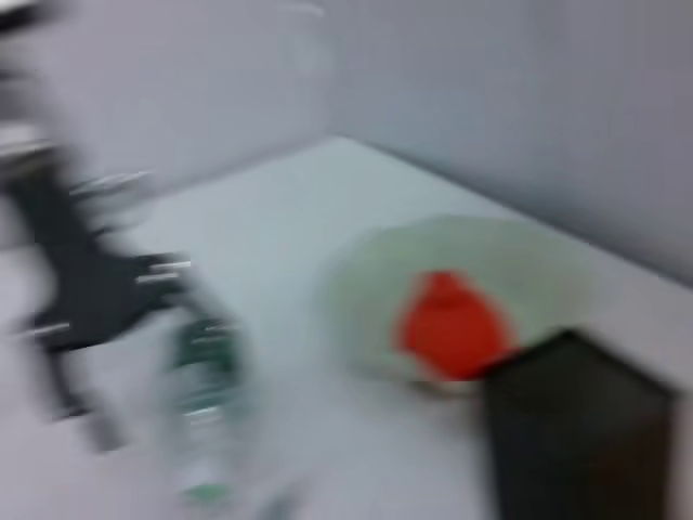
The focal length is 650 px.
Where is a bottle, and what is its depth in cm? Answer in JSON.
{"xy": [210, 443], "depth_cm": 47.2}
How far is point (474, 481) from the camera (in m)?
0.410
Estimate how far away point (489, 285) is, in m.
0.570
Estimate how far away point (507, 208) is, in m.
0.708
